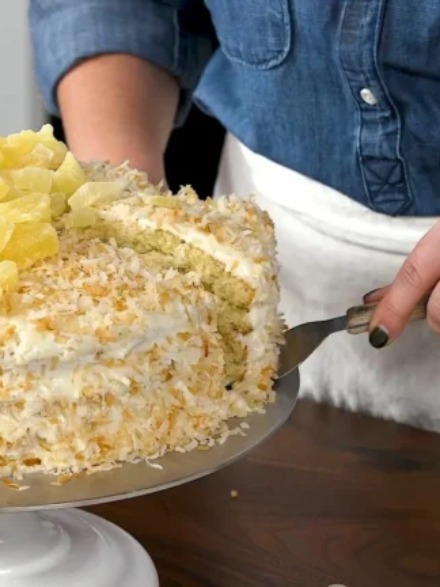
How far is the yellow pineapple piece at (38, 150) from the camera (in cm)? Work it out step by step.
Edges: (1, 149), (67, 149)
Actual size ≈ 5.3 cm
Size in pixels = 67 - 1 = 66 px
Focal length ≈ 1370 px
Depth = focal length * actual size / size in pixels = 1370 * 5.3 / 66 = 110.0 cm
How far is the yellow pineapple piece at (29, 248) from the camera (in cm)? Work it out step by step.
Edges: (2, 250), (57, 250)
Actual size ≈ 3.9 cm
Size in pixels = 57 - 2 = 55 px
Depth = focal length * actual size / size in pixels = 1370 * 3.9 / 55 = 97.1 cm
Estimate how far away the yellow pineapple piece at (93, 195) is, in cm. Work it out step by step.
Edges: (68, 199), (125, 187)
Actual size ≈ 4.5 cm
Size in pixels = sqrt((125 - 68)^2 + (199 - 187)^2) = 58 px
Depth = focal length * actual size / size in pixels = 1370 * 4.5 / 58 = 106.3 cm
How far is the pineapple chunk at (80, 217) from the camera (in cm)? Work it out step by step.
Edges: (63, 221), (98, 215)
Actual size ≈ 2.7 cm
Size in pixels = sqrt((98 - 63)^2 + (221 - 215)^2) = 36 px
Depth = focal length * actual size / size in pixels = 1370 * 2.7 / 36 = 102.8 cm
